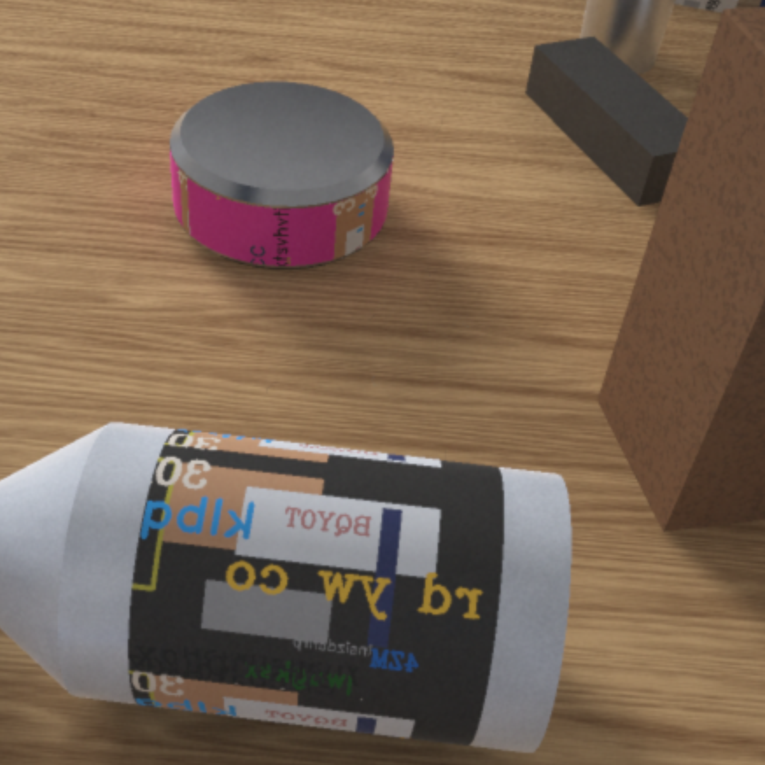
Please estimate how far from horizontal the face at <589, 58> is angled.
0°
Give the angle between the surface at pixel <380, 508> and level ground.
4°
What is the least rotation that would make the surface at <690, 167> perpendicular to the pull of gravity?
90°
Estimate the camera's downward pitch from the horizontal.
43°
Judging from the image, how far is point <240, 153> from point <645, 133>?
17.1cm
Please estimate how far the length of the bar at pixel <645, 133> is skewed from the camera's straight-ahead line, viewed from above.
29°
